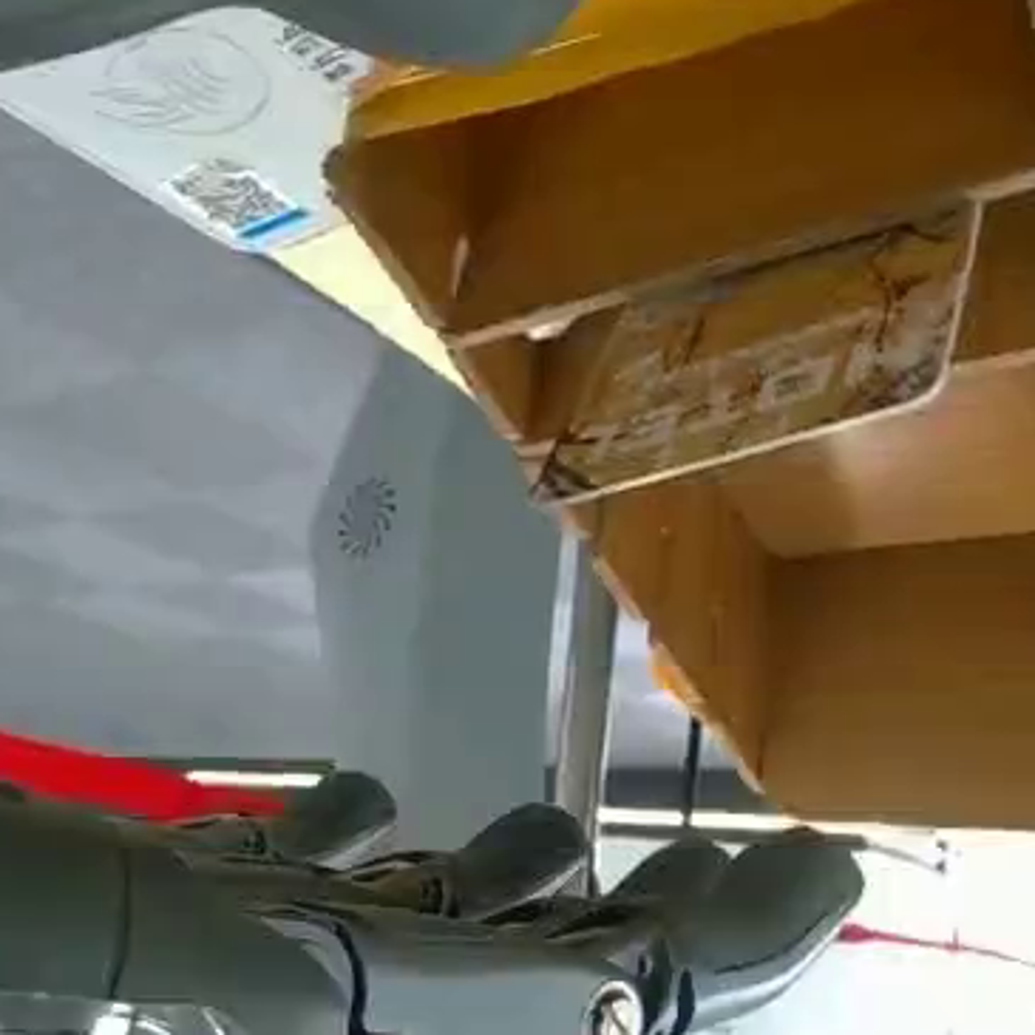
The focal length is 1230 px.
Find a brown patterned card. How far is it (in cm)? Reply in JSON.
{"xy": [801, 347], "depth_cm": 14.4}
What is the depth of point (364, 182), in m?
0.185
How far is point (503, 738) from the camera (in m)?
1.246
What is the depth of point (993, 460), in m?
0.238
